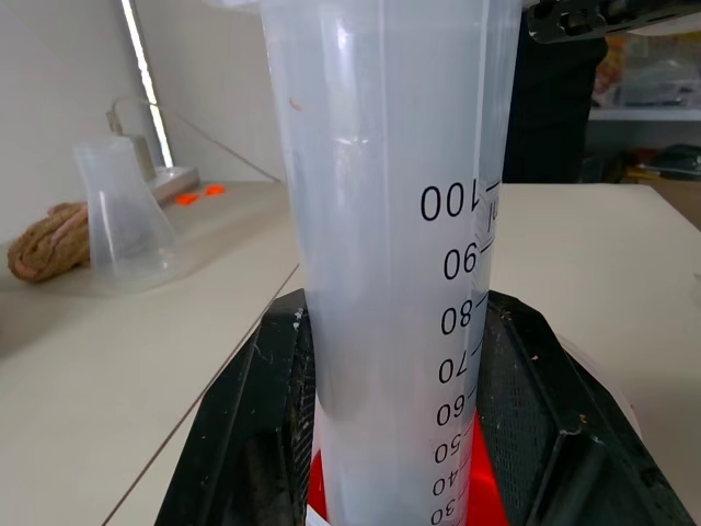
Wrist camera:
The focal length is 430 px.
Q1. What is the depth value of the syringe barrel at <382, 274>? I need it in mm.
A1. About 70 millimetres.

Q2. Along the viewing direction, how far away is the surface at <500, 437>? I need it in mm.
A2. About 76 millimetres.

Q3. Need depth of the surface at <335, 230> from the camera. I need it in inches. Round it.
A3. About 3 inches.

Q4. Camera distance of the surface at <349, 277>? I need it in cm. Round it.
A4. About 7 centimetres.

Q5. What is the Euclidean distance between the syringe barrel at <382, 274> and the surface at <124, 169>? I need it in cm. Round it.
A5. About 38 centimetres.

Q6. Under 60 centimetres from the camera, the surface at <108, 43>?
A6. No.

